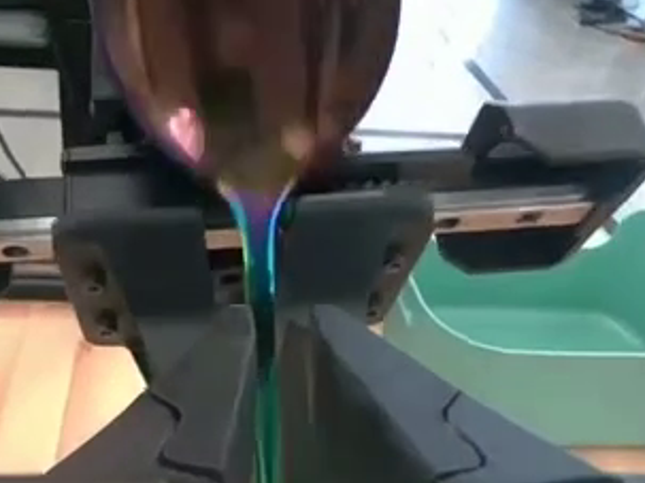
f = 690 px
How far into the scene is the spoon seen at (241, 9), counting from the camera?
A. 3.8 inches
B. 2.3 inches
A
Tell me how far it is between the spot at (45, 135) and the spot at (462, 277).
A. 87.0 inches
B. 45.3 inches
C. 320.5 inches
D. 167.0 inches
A
Can you estimate how far the spoon seen at (241, 9) is from the spot at (539, 81)?
A. 85.3 inches
B. 428.0 inches
C. 250.0 inches
D. 146.1 inches
D
Depth reading at the spot at (247, 196)?
A. 1.9 inches
B. 4.1 inches
B
Please report how much more distance separates the camera from the spot at (539, 81) than from the spot at (337, 196).
A. 227.2 inches
B. 135.0 inches
B
